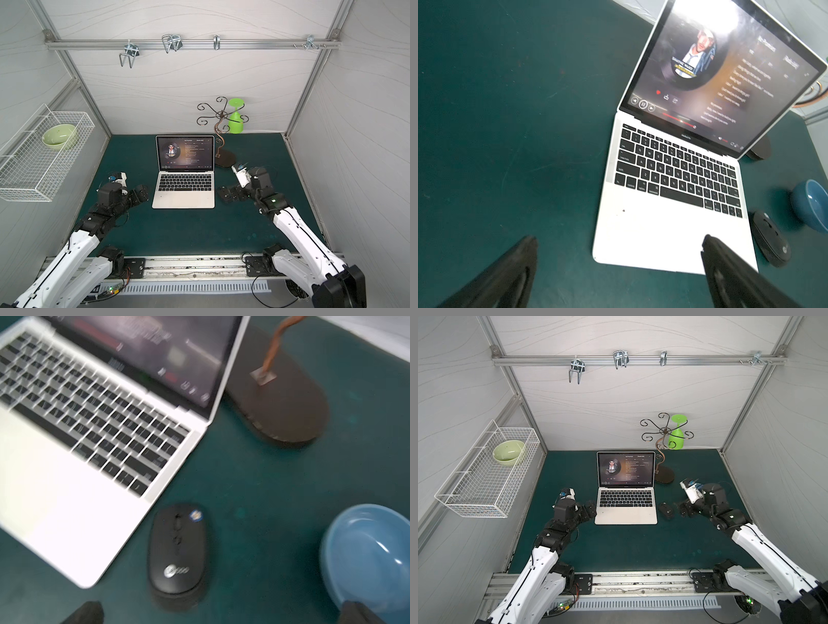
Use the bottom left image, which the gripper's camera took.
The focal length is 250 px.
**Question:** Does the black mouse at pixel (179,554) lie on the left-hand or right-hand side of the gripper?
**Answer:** left

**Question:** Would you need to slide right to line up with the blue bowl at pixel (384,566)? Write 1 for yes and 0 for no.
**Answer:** 1

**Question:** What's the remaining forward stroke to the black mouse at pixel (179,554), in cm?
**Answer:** approx. 12.0cm

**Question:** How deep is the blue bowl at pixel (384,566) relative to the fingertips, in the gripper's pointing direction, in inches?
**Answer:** approx. 5.8in

